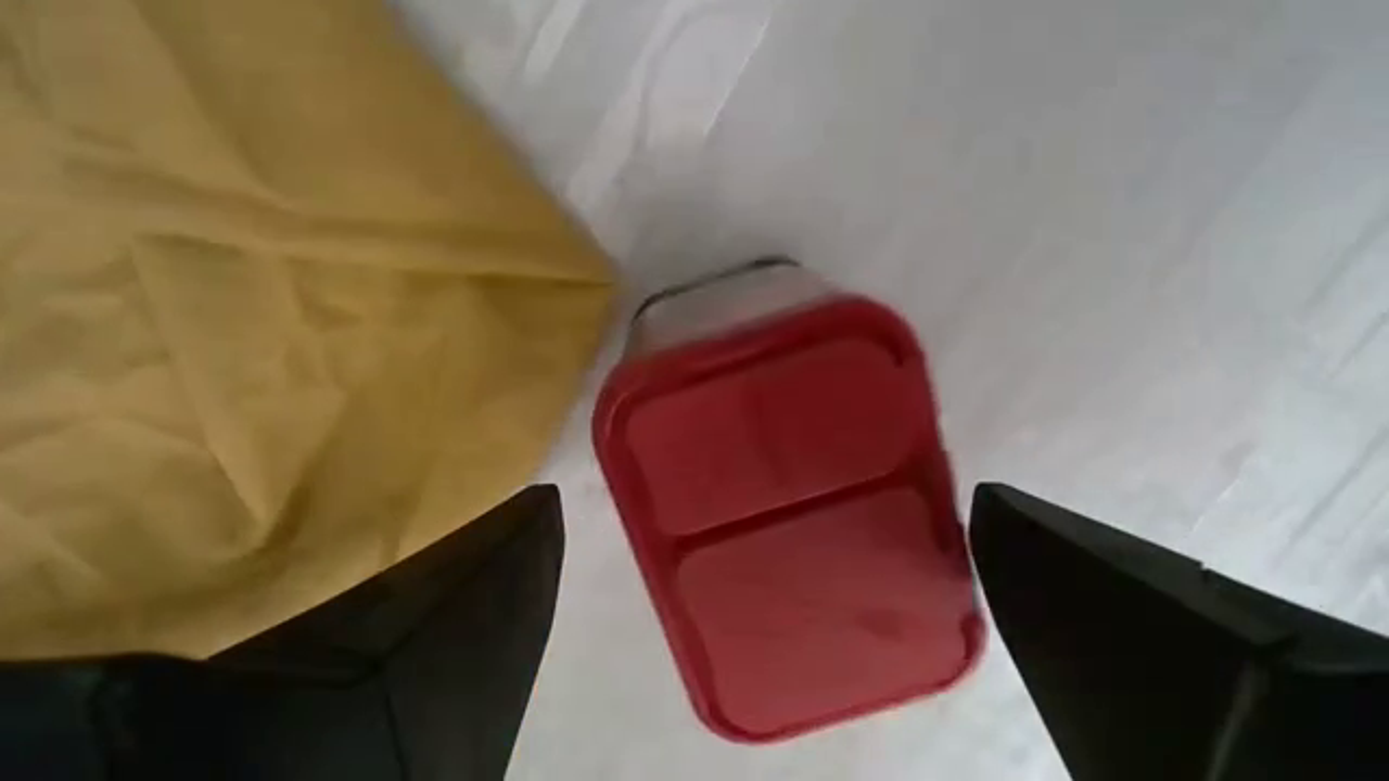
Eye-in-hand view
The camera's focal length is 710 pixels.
[INFO] the lid seen at column 784, row 510 physical width: 4.8 centimetres
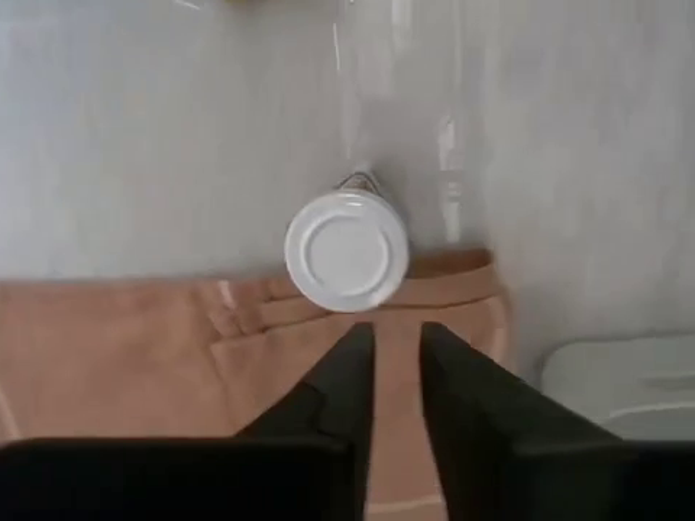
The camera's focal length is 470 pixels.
[INFO] the white-lidded jar seen at column 348, row 249 physical width: 4.5 centimetres
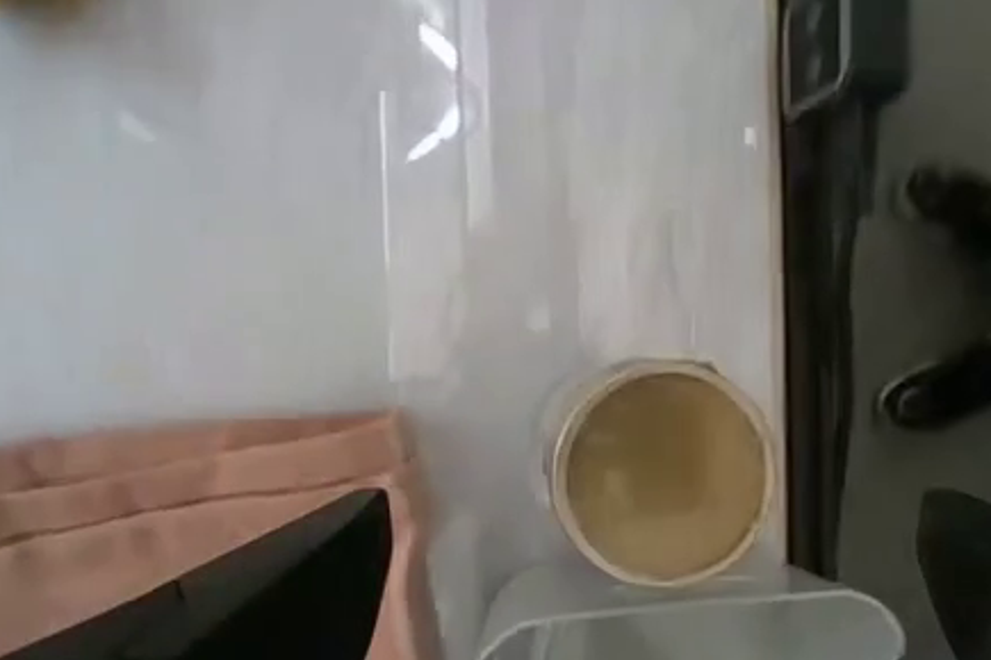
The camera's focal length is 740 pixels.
[INFO] the tan-lidded spice jar seen at column 664, row 474 physical width: 5.9 centimetres
